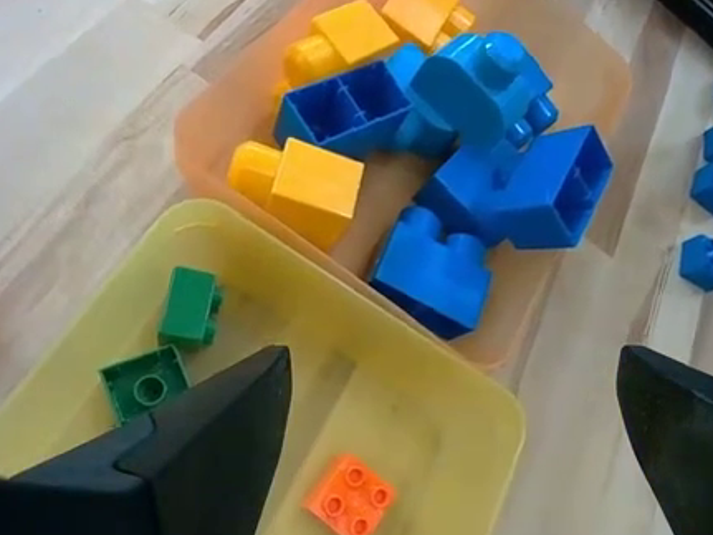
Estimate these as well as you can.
* **depth to point (176, 492) (cm):** 6.5
* **point (43, 169) camera range (cm):** 28.1
* **Distance (point (578, 323), point (43, 169)) (cm):** 32.4
* **point (100, 58) to point (176, 492) dist (cm):** 30.5
* **Distance (point (422, 53), point (290, 128)) (cm):** 12.2
